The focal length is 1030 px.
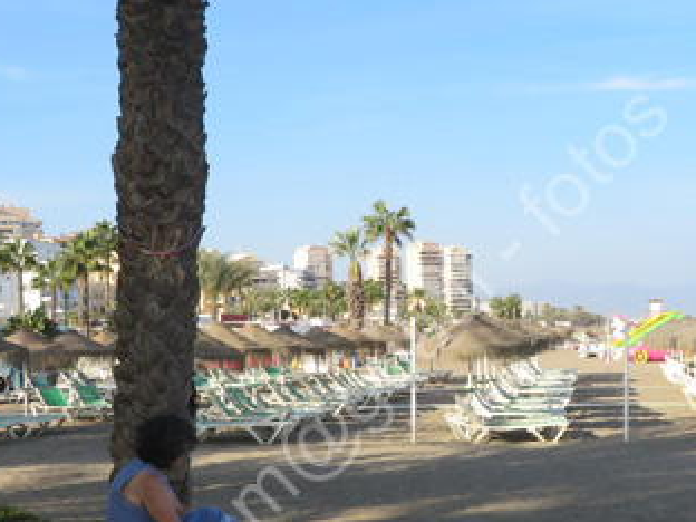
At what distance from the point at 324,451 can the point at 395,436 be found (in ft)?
8.53

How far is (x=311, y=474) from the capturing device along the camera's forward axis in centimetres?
1234

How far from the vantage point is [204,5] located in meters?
5.78

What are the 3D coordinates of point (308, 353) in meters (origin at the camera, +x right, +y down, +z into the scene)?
(-0.99, 2.47, 27.32)

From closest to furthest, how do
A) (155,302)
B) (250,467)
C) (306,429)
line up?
1. (155,302)
2. (250,467)
3. (306,429)

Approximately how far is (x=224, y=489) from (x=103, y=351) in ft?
42.3

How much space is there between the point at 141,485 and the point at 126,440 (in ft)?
3.61

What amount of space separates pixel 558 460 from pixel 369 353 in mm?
18709

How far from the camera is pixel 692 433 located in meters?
16.0

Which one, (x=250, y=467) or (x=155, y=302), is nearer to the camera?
(x=155, y=302)

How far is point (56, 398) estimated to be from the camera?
2064 centimetres

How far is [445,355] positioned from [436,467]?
6189mm

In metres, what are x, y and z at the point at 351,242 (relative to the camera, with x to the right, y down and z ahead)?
(0.25, -0.88, 52.32)

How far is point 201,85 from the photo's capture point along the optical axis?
577 cm

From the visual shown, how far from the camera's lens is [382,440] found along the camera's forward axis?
1645 cm

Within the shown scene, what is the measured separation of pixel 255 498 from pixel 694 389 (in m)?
13.0

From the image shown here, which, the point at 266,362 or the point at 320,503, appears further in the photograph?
the point at 266,362

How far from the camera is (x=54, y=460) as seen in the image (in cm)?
1447

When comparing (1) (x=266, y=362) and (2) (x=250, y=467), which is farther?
(1) (x=266, y=362)

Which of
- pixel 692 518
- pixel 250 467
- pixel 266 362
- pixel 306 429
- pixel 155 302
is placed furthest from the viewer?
pixel 266 362

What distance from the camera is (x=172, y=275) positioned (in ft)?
18.0

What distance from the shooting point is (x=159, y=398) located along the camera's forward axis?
5.46 metres

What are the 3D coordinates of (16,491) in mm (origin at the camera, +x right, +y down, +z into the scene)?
(-3549, 2515, 11425)
